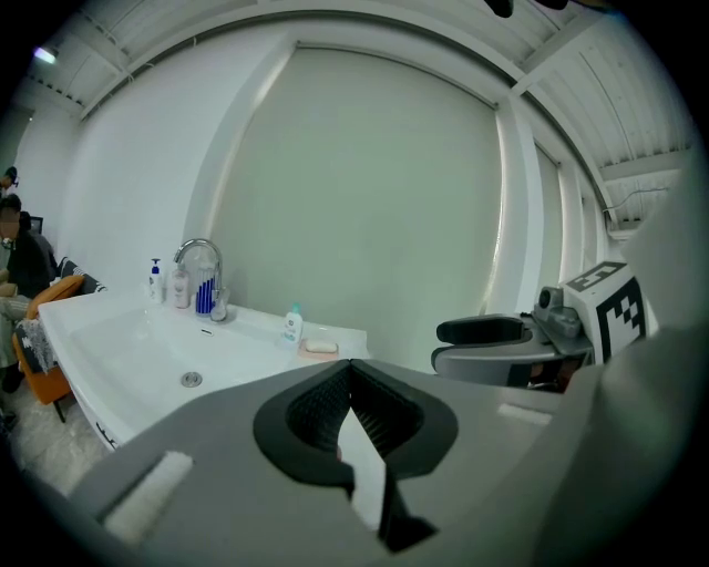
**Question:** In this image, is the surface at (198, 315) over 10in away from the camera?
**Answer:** yes

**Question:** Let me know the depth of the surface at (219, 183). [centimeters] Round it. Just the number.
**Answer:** 59

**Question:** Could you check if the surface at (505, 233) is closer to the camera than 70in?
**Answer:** yes

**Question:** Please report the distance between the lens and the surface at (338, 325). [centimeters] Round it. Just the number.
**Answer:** 75

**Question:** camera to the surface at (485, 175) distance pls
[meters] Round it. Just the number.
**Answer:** 0.78

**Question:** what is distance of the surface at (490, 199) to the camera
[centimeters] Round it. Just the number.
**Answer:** 80

